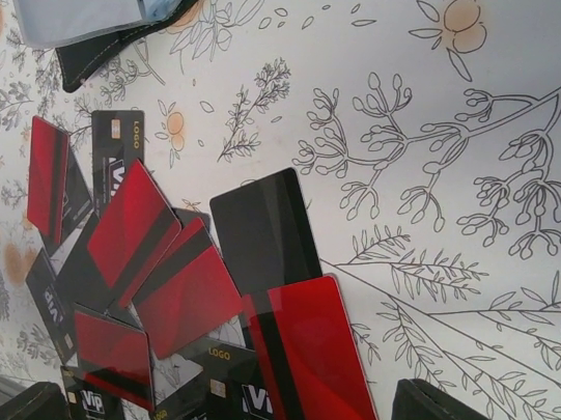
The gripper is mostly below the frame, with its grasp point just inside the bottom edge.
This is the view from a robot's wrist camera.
* **sideways move to the red card at column 318, row 367:** 0.04 meters right
* **jaw alignment to the card holder at column 106, row 25:** 0.07 meters left and 0.08 meters up
* **left or right from the jaws to the plain black card at column 262, row 238:** right
* **forward distance from the jaw tips along the gripper's axis to the card holder at column 106, row 25:** 0.17 meters
